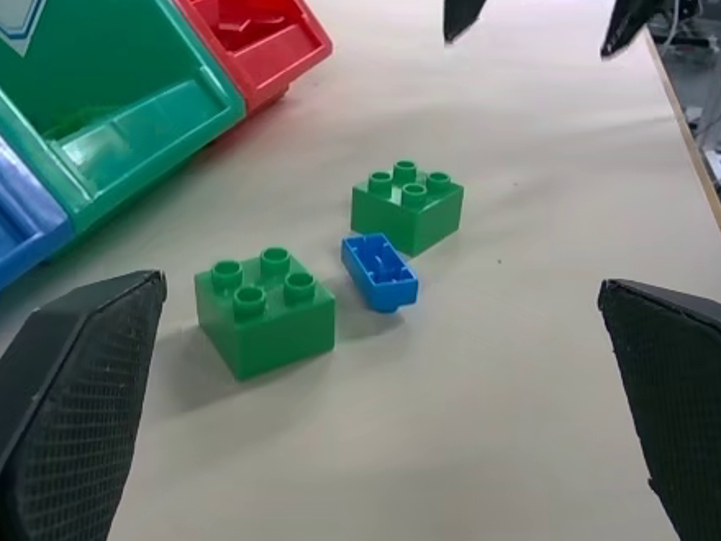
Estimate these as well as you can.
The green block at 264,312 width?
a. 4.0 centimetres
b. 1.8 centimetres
a
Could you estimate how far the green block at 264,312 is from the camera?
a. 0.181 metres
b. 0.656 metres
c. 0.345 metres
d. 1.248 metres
a
